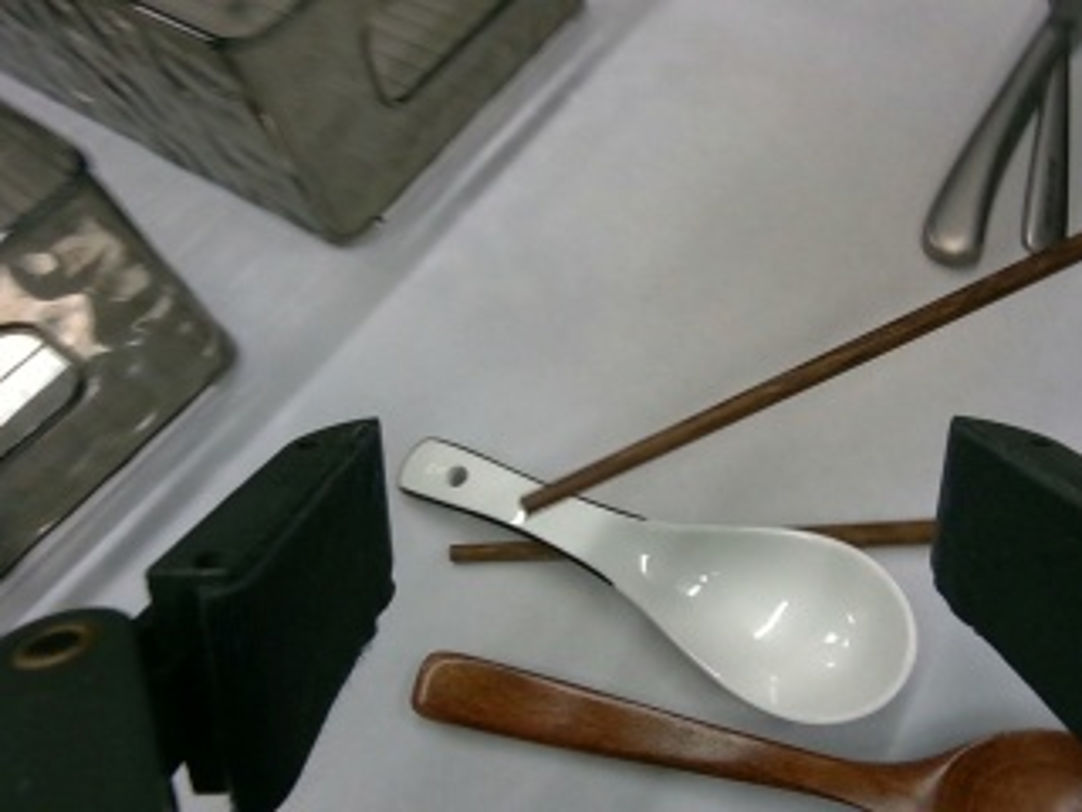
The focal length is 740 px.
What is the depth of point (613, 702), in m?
0.17
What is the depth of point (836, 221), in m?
0.24
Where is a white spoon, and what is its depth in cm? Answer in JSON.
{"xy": [775, 603], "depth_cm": 17.3}
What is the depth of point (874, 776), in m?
0.16
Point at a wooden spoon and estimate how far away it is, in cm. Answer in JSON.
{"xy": [1019, 769], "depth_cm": 15.4}
